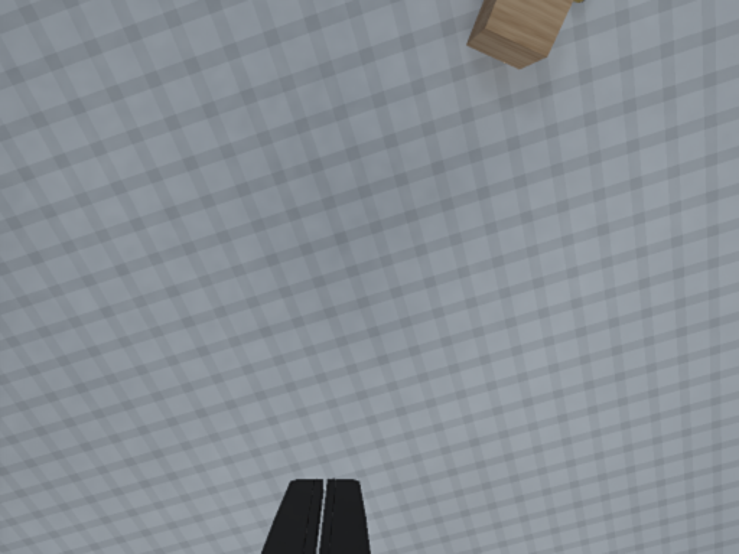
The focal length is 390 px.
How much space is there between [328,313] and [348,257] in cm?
3.5

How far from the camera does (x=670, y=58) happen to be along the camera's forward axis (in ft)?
0.606

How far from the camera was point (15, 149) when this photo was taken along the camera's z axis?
187mm

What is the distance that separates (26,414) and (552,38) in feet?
1.119

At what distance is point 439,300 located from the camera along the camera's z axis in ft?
0.723

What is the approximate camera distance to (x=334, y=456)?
253 millimetres

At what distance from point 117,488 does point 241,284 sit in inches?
6.70

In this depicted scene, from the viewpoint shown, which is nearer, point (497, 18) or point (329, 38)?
point (497, 18)

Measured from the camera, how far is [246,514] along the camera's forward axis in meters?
0.266

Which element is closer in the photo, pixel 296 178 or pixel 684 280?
pixel 296 178

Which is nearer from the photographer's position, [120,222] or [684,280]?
[120,222]

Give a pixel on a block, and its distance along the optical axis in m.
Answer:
[518,29], 0.154 m

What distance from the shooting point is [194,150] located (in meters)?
0.190

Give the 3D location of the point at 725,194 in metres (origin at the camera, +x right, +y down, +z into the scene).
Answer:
(0.189, -0.044, 0.207)

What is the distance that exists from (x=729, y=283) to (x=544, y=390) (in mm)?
120

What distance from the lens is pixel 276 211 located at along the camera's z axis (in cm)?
20.1

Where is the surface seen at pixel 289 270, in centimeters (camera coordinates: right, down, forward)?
(-4.4, -0.4, 21.1)

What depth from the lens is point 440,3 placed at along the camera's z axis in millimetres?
174
